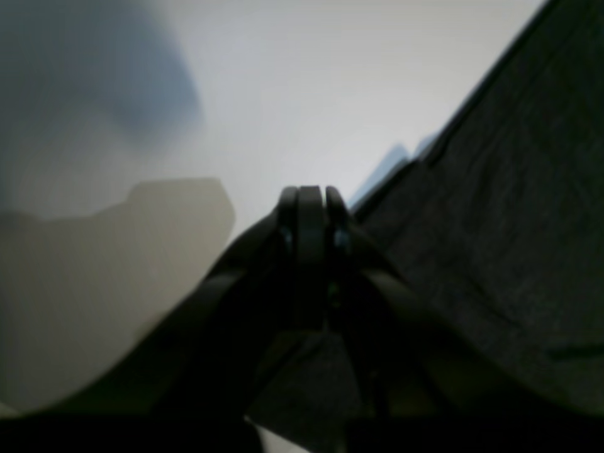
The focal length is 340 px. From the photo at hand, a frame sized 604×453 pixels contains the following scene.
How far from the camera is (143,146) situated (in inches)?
6.14

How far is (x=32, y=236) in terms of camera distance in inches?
5.82

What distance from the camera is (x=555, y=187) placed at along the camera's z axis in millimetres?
212

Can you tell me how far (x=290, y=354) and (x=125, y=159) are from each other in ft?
0.399

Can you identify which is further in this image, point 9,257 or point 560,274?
point 560,274

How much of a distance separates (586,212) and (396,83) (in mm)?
157

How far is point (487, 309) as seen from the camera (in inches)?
8.11

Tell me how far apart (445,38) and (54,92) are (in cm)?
19.4

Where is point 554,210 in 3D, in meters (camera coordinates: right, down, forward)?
(0.160, -0.010, 0.213)

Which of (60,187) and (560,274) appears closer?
(60,187)

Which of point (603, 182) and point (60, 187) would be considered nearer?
point (60, 187)

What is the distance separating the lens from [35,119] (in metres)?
0.146

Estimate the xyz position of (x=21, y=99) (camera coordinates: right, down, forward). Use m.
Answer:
(-0.118, -0.053, 0.144)

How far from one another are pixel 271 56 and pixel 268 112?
2.7cm

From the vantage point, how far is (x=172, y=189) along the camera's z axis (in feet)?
0.523

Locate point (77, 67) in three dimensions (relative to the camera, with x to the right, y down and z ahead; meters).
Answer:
(-0.096, -0.069, 0.148)

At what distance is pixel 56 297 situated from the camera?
0.151 metres

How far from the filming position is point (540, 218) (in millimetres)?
211

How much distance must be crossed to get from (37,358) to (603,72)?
0.354 metres

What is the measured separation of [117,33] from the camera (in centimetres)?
15.1

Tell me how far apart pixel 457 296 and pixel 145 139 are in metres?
0.187
